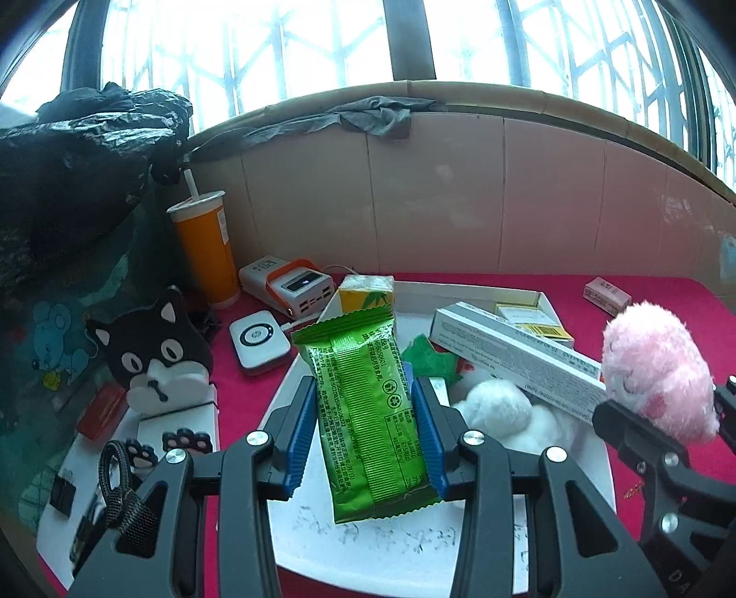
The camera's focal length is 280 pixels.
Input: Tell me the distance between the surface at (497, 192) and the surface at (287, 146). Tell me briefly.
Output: Around 30.6 cm.
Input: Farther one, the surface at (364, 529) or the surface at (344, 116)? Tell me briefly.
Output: It would be the surface at (344, 116).
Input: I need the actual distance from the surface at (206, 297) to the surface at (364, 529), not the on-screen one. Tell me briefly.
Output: About 37.1 cm, straight-line.
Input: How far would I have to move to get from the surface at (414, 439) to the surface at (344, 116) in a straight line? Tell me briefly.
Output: Around 37.9 cm, point to point.
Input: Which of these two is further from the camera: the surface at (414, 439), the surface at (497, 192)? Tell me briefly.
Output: It would be the surface at (497, 192).
